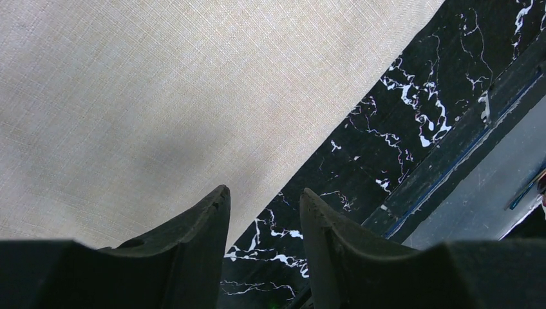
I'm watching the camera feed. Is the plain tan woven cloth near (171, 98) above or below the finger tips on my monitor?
Above.
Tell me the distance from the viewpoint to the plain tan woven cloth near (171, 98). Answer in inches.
Roughly 6.4 inches.
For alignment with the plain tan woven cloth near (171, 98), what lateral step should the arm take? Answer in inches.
2.1 inches to the left.
